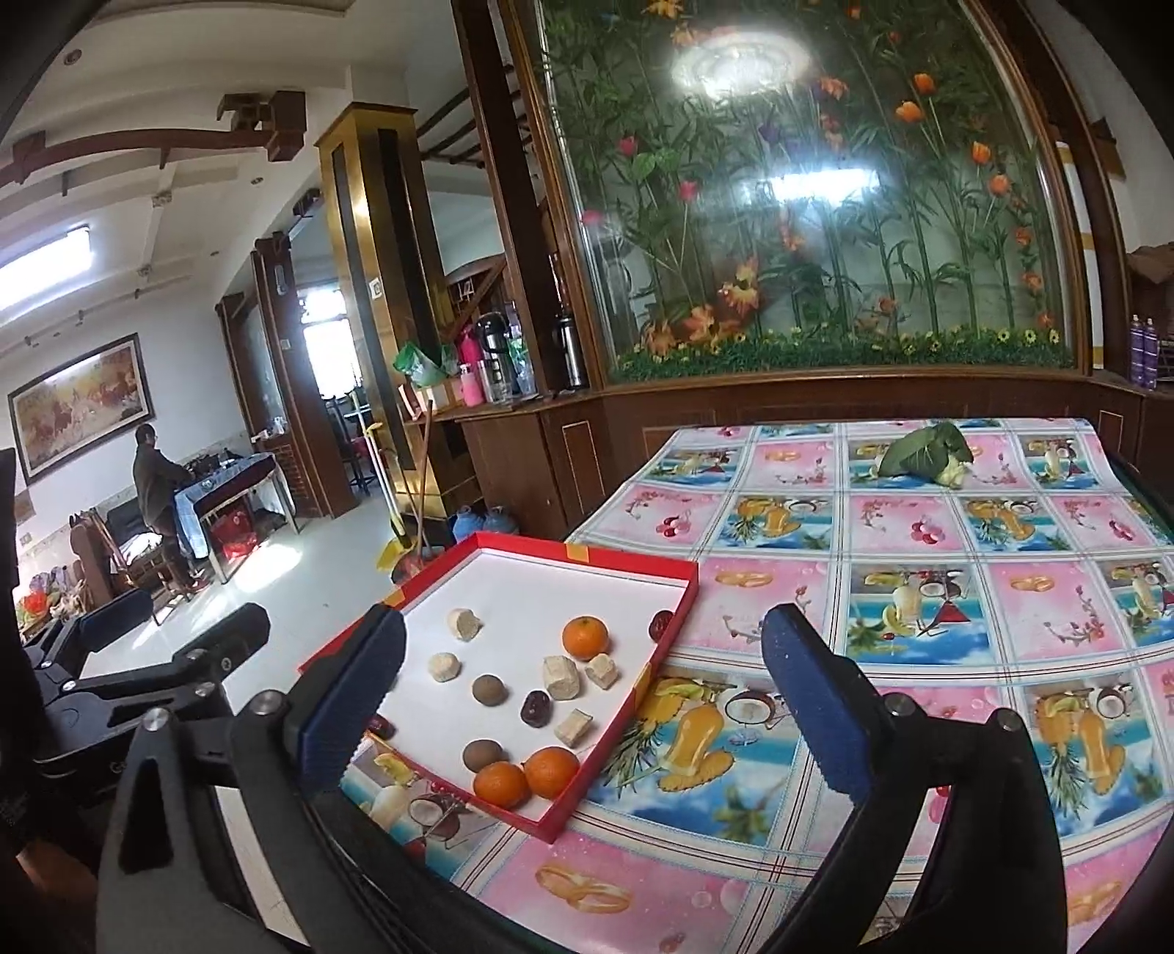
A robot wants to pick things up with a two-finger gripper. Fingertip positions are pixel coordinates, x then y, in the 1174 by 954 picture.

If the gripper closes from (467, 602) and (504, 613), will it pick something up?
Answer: No

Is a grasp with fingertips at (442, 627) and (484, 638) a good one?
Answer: Yes

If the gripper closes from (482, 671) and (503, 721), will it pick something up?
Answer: Yes

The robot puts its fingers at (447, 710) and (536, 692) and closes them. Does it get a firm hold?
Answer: No

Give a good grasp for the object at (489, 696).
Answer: [[464, 705], [517, 685]]

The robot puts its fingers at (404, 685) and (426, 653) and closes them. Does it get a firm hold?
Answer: No

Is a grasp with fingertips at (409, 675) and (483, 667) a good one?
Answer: Yes

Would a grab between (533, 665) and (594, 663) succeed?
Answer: No

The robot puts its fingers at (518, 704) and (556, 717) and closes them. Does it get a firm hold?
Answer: Yes

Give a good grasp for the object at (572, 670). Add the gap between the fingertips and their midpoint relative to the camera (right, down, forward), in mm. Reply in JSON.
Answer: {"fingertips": [[524, 692], [588, 694]], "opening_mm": 47, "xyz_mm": [-18, 148, 295]}

